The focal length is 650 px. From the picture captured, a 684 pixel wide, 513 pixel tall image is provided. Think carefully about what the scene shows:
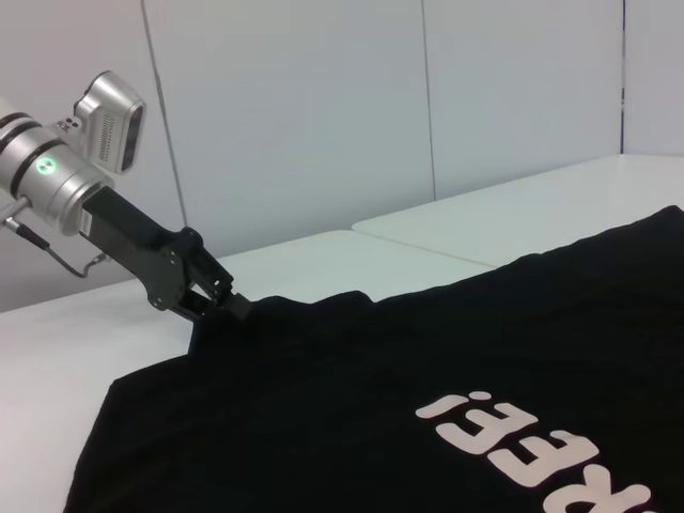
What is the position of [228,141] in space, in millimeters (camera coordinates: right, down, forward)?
(-159, -154, 856)

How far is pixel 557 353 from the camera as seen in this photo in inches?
18.08

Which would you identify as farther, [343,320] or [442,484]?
[343,320]

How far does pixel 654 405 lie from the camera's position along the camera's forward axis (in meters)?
0.381

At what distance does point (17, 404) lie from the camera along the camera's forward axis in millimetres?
488

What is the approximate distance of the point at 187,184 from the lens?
845mm

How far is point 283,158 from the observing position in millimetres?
900

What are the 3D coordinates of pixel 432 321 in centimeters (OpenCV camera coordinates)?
(6.9, 5.2, 53.6)

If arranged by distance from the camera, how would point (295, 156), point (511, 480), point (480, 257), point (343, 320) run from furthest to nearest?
point (295, 156)
point (480, 257)
point (343, 320)
point (511, 480)

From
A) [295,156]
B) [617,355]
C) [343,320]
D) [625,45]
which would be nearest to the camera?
[617,355]

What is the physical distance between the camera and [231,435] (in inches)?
15.63

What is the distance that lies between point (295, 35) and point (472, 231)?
350mm

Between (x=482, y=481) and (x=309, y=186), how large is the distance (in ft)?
2.129

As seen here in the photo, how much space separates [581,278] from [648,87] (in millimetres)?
672

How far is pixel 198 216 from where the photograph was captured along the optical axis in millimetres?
862

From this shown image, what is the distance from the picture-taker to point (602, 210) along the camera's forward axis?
84.1 cm

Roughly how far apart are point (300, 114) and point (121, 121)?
35.9 centimetres

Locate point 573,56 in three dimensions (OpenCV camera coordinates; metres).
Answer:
(0.377, -0.339, 1.097)

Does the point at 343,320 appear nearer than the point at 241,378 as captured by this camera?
No

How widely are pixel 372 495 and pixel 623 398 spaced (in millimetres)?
170

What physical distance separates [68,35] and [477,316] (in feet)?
1.826

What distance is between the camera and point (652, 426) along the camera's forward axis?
14.17 inches

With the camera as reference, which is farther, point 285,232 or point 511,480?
point 285,232
